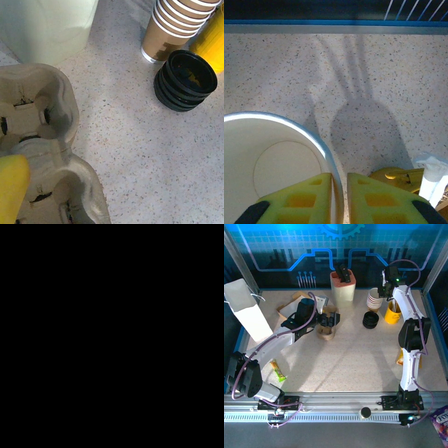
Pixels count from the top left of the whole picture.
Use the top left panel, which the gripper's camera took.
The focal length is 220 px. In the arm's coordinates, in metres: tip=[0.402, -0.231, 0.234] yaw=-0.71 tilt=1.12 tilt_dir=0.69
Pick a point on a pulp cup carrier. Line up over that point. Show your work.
Pulp cup carrier: pixel (16, 115)
Going straight down, the gripper lands at: (88, 206)
Error right in the picture ≈ -0.092 m
Error up in the picture ≈ 0.093 m
Picture right, in the arm's axes = (cos(yaw), sin(yaw)) = (cos(-0.71), sin(-0.71)) = (0.758, -0.652)
Picture up, in the arm's axes = (-sin(yaw), cos(yaw)) = (0.652, 0.758)
Move = error right · picture right + error up · picture up = -0.092 · (0.758, -0.652) + 0.093 · (0.652, 0.758) = (-0.009, 0.130) m
New position = tip + move = (0.402, -0.231) + (-0.009, 0.130) = (0.393, -0.101) m
Distance to move = √((-0.009)² + 0.130²) = 0.130 m
Lined up before moving (within 0.02 m)? 0.130 ≥ 0.02, so no
